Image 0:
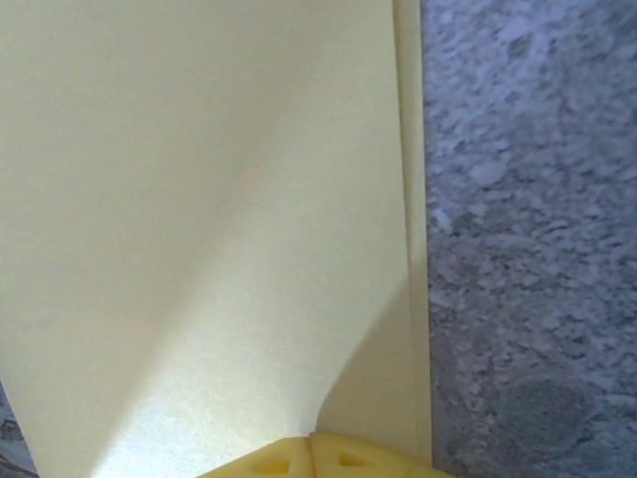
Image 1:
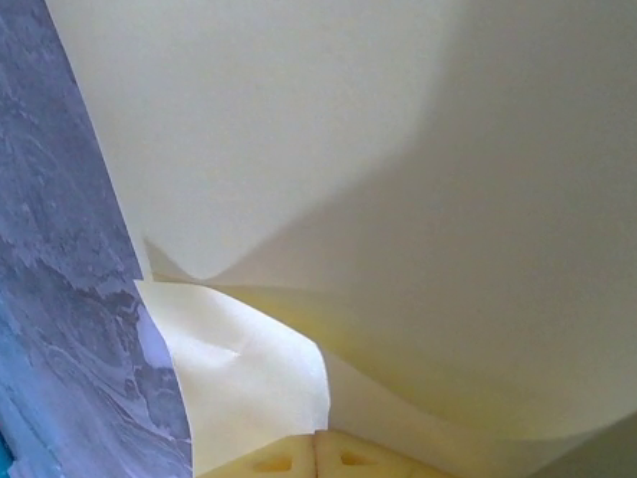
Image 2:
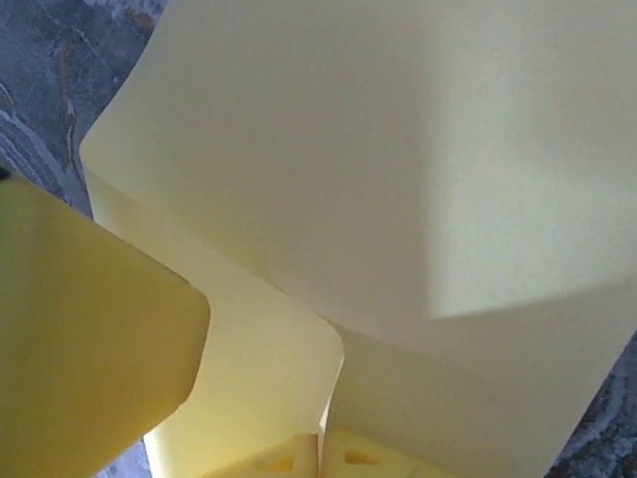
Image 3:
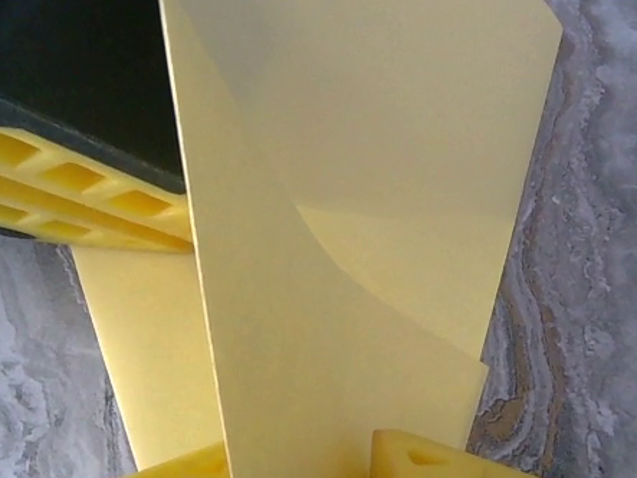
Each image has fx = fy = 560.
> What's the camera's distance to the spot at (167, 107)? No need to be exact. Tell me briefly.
Looks like 79 millimetres.
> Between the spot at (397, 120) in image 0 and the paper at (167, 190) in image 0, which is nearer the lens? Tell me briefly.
The spot at (397, 120) in image 0 is in front.
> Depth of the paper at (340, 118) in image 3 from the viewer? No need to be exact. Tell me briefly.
Estimated at 114 millimetres.
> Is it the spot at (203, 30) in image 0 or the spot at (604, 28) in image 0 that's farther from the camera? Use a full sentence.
The spot at (203, 30) in image 0 is the more distant one.
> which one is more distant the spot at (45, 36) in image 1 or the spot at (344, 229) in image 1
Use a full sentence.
The spot at (45, 36) in image 1 is the more distant one.
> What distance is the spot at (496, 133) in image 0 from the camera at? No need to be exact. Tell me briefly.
62 millimetres.
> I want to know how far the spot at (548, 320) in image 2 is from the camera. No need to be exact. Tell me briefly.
Estimated at 82 millimetres.
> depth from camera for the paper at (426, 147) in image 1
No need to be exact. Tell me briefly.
Estimated at 59 millimetres.
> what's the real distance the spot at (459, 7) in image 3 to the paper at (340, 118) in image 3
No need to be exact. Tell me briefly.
Best guess: 48 millimetres.
